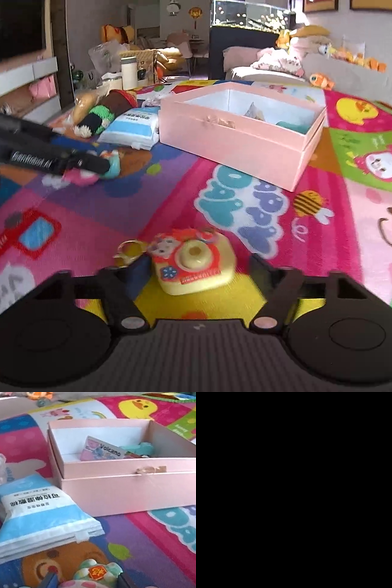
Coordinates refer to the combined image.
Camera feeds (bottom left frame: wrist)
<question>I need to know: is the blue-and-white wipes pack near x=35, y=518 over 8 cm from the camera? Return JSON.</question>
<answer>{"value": true}</answer>
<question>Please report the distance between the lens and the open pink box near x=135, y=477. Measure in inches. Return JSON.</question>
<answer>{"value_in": 10.0}</answer>
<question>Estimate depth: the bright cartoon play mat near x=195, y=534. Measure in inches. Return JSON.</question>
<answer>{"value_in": 9.8}</answer>
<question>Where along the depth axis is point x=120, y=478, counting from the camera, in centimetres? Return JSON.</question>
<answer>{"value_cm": 24.6}</answer>
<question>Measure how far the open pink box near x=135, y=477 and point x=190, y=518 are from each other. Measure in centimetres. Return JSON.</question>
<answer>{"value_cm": 9.0}</answer>
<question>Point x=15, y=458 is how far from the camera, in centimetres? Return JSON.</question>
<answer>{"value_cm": 40.9}</answer>
